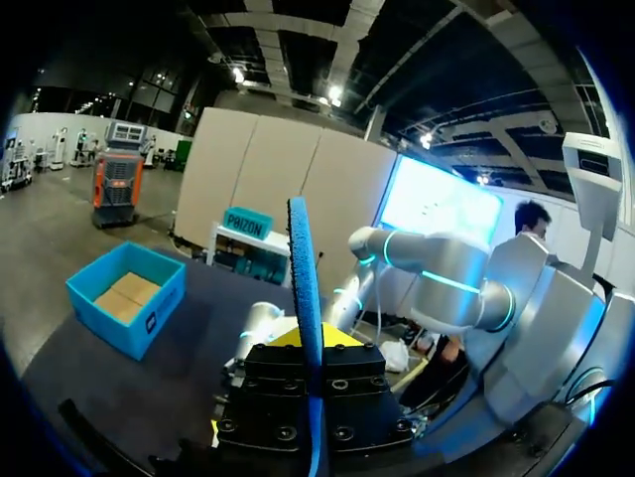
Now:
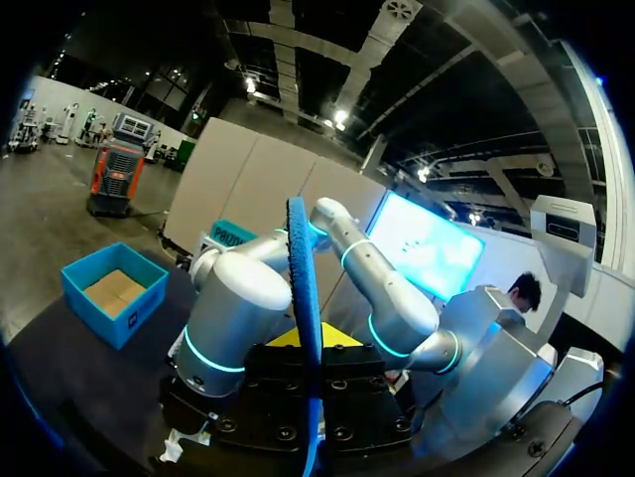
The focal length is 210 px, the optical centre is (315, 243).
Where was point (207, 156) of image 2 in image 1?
[208, 147]
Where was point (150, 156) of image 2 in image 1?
[149, 162]
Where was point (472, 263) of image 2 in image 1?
[494, 221]
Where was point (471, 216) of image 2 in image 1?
[479, 178]
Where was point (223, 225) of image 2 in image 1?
[235, 211]
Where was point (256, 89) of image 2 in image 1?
[245, 78]
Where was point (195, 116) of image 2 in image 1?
[188, 115]
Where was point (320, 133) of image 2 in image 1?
[317, 112]
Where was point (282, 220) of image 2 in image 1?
hidden
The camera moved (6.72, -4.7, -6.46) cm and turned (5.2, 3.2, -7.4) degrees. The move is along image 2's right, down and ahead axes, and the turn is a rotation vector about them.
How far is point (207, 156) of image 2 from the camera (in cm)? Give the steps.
Same point in image 1: (208, 147)
Lens distortion: too large to triangulate
Estimated depth ≈ 220.6 cm
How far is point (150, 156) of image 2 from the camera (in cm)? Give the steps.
Same point in image 1: (149, 162)
Lens distortion: too large to triangulate
Estimated depth ≈ 494.9 cm
